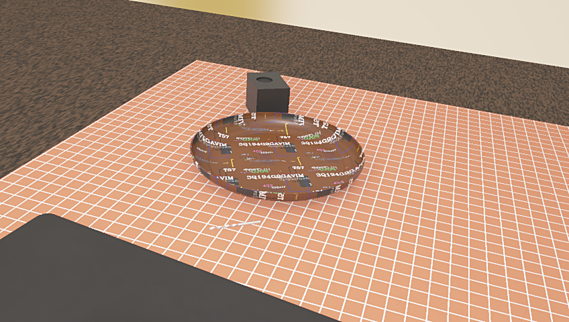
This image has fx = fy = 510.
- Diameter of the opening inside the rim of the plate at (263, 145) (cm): 21.2
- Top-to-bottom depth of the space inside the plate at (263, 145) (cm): 2.1
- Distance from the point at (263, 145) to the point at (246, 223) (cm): 17.6
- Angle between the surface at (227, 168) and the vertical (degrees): 90
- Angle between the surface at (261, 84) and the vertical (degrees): 85
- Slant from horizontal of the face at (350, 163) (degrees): 26
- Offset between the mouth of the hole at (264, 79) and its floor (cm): 0.3
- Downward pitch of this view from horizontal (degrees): 29
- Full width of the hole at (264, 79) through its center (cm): 2.4
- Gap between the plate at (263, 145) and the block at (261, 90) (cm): 1.5
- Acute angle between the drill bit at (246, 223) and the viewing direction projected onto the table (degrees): 68
